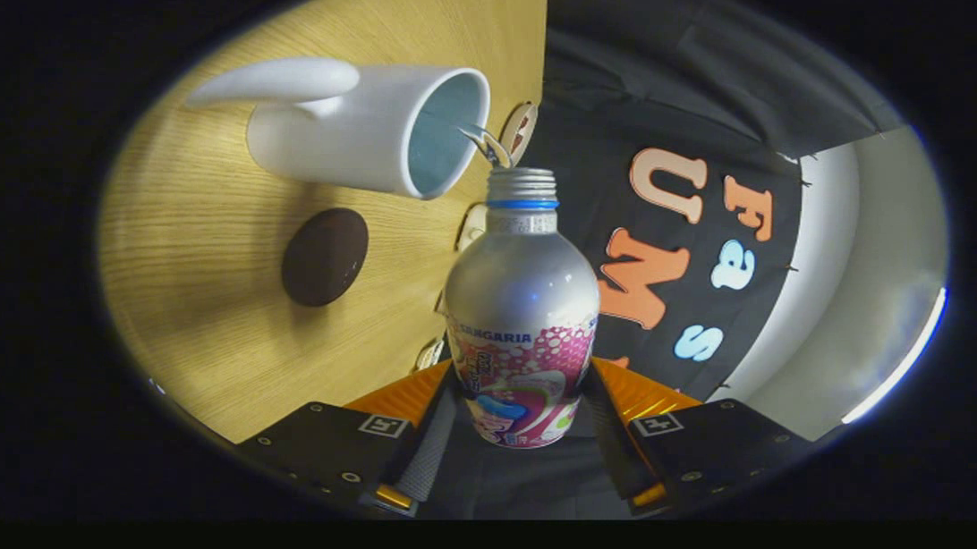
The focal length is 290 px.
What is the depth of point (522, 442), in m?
0.118
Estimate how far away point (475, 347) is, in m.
0.102
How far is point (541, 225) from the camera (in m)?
0.106
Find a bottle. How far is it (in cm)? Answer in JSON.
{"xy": [520, 292], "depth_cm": 9.5}
